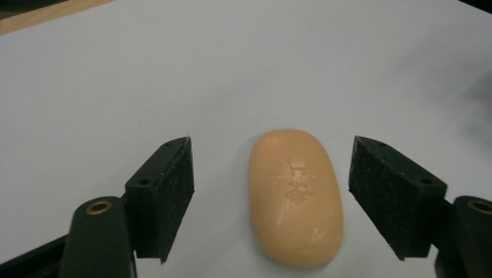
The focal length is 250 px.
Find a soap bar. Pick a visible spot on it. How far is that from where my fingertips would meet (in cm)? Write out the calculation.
Where the fingertips would meet: at (267, 155), depth ≈ 11.4 cm
Soap bar: at (296, 211), depth ≈ 14.7 cm
Forward = object depth - fingertip depth = 14.7 - 11.4 = 3.3 cm
Right of the fingertips ≈ 2.0 cm
Down from the fingertips ≈ 3.5 cm
Straight-line distance = √(forward² + right² + down²) = √(3.3² + 2.0² + 3.5²) = 5.2 cm
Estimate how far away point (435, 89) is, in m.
0.236
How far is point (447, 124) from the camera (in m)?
0.214
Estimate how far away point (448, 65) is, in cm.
25.5
